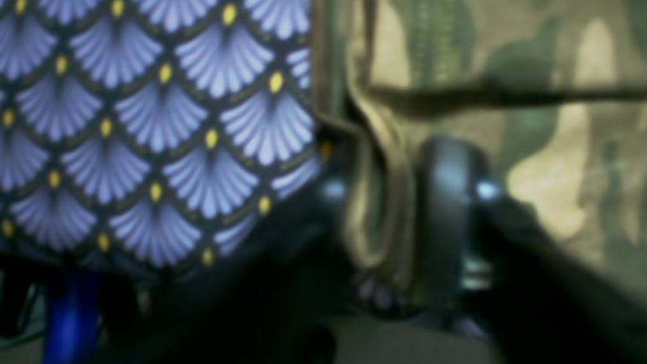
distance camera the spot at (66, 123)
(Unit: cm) About 16.0 centimetres
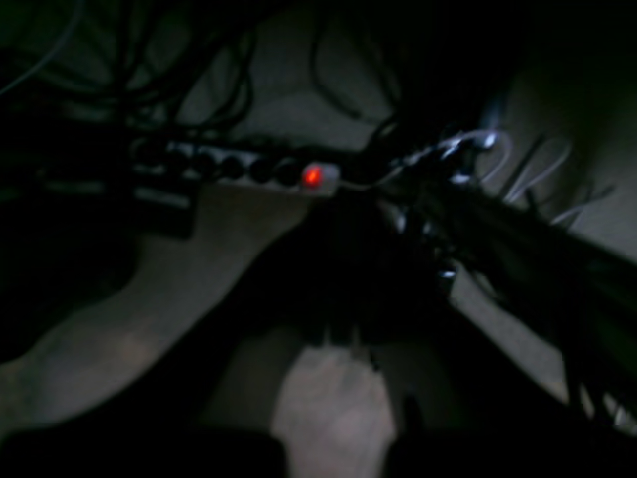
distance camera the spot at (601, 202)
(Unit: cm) About 19.3 centimetres
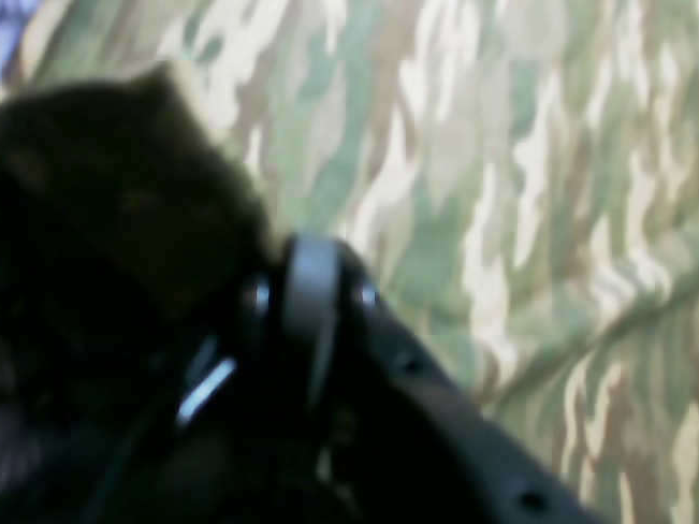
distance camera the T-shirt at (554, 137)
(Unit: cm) About 29.5 centimetres
